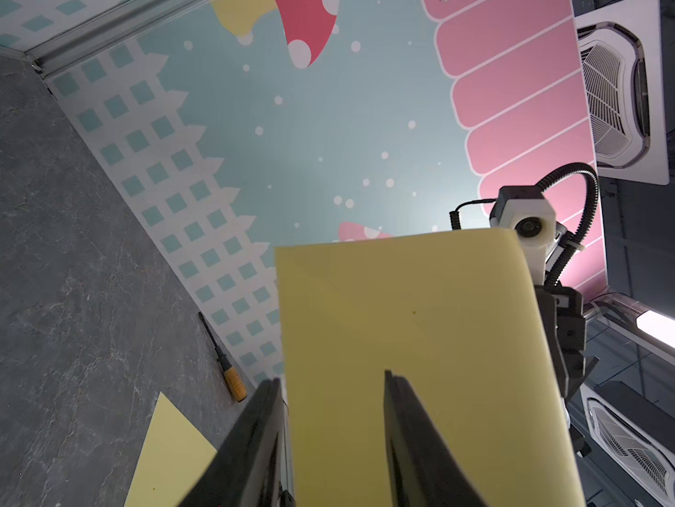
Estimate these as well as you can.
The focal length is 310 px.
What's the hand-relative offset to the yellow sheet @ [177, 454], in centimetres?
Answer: left: 17.3 / down: 29.6 / forward: 14.2
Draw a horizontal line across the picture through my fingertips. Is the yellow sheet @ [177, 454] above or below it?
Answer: below
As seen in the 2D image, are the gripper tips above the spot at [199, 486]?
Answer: yes
